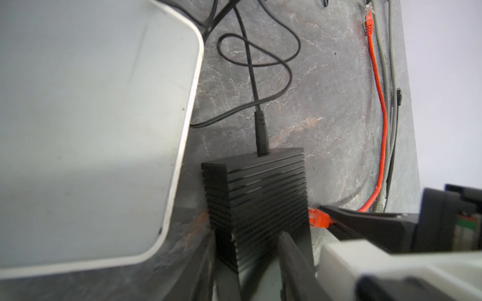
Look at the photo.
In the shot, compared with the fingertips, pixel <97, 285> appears lower.
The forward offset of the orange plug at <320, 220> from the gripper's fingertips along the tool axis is 4 centimetres.
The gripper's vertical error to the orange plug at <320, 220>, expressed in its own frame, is 3 centimetres down.
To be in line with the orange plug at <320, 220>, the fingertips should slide 7 centimetres right.
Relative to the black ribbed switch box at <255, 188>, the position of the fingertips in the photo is lower.
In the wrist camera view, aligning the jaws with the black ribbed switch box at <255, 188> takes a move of 1 centimetre right and 3 centimetres up.
